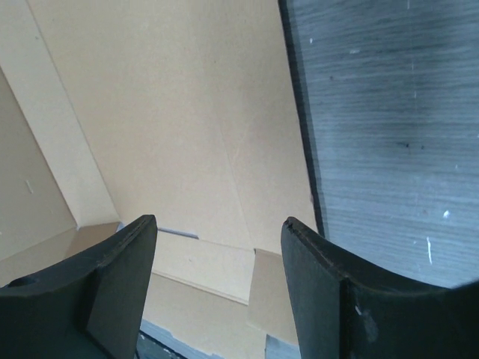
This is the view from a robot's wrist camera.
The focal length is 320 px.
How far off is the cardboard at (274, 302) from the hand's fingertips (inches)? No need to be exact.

about 6 in

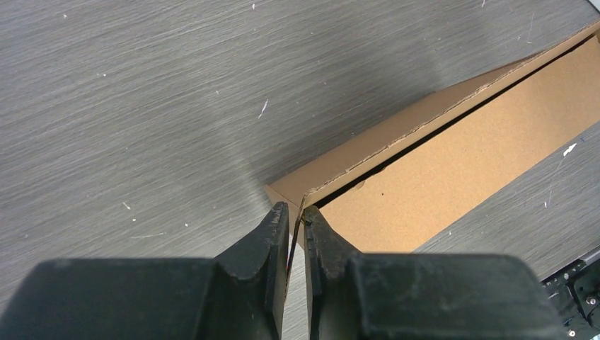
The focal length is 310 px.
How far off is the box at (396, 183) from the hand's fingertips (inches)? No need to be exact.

about 3 in

